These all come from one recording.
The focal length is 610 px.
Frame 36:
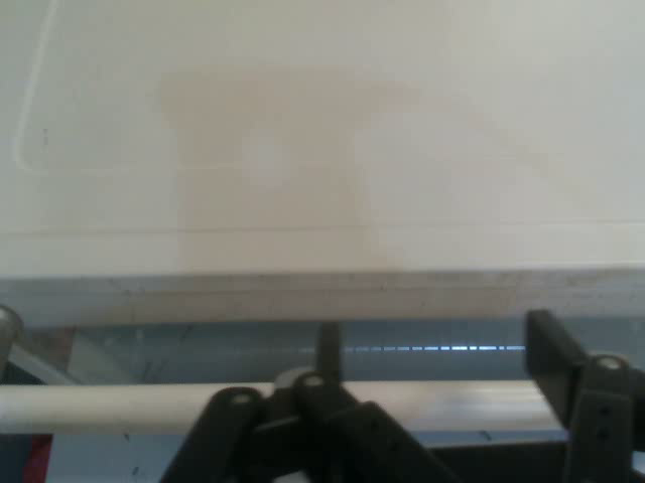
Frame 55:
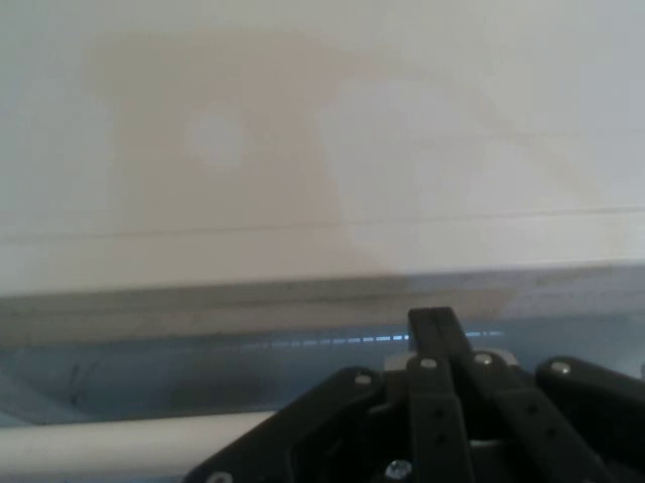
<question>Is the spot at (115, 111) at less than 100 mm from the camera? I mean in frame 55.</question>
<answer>no</answer>
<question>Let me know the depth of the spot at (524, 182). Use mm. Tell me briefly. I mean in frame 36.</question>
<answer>The spot at (524, 182) sits about 266 mm away.</answer>
